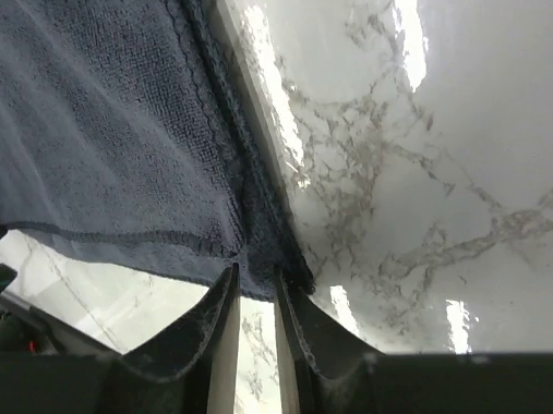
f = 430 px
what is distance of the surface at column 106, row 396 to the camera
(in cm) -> 3.2
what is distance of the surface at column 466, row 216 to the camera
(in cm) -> 9.7
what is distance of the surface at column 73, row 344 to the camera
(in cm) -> 42.0
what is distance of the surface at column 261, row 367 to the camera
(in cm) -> 20.0
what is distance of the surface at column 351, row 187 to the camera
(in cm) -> 11.3
